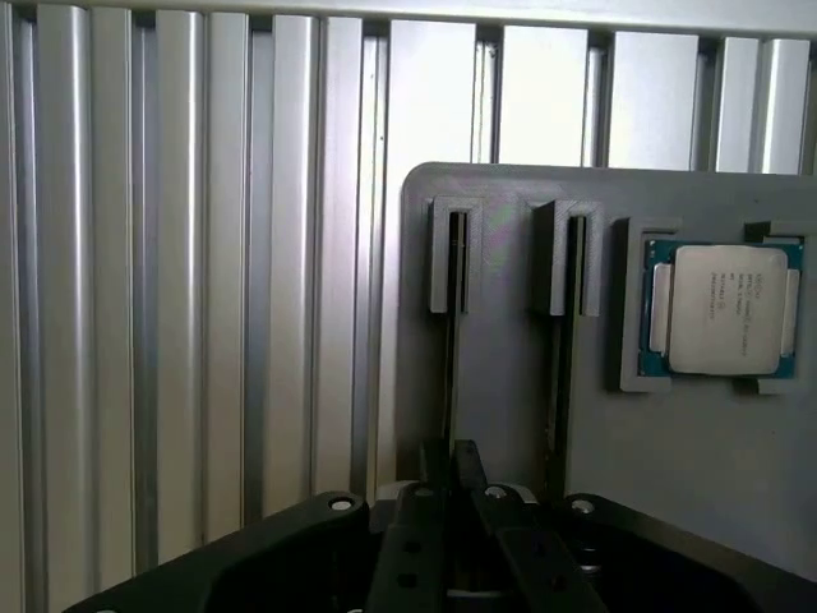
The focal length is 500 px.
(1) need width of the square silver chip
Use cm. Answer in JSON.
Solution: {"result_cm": 3.8}
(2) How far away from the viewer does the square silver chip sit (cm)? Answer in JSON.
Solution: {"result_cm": 16.2}
